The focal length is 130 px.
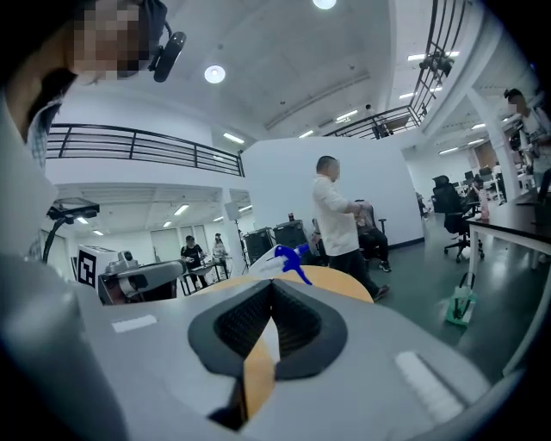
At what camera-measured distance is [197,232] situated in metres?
5.927

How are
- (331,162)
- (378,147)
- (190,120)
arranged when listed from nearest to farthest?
(331,162), (378,147), (190,120)

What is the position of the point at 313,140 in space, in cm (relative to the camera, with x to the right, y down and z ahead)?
(76.0, -158.2, 236.1)

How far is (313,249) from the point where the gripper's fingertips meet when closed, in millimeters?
2268

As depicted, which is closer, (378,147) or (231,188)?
(378,147)

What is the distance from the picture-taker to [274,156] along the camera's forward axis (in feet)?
9.151

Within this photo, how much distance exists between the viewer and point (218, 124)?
121.27 inches

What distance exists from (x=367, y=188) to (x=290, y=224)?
149.9 cm

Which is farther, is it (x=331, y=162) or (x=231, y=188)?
(x=231, y=188)

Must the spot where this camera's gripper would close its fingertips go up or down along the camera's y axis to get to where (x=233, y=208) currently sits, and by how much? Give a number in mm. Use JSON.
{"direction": "up", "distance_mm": 225}

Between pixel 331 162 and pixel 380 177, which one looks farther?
pixel 380 177

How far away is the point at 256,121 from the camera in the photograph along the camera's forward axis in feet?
12.858

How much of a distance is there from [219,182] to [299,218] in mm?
1847

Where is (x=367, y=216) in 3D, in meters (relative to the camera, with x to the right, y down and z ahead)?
(1.391, -0.031, 1.759)

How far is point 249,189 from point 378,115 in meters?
3.840

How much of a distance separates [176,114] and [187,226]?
4.875 meters

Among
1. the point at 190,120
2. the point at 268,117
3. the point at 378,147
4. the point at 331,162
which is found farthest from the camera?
the point at 268,117

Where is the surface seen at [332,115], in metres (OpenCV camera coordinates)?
(2.188, -3.996, 4.046)

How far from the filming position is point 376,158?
1.855m

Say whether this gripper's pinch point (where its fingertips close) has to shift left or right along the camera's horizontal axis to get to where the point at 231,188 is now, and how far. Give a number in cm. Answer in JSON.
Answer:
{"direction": "left", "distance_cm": 102.3}

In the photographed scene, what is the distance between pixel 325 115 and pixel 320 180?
16.531ft

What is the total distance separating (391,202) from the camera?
5.846ft

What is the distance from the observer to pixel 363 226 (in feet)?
5.739

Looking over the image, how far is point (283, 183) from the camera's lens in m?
2.705

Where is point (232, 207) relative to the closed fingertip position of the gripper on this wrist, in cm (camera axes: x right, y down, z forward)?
(-75.9, -25.5, 211.1)

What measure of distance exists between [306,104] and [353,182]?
3466 mm

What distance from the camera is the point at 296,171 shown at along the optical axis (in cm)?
256.4
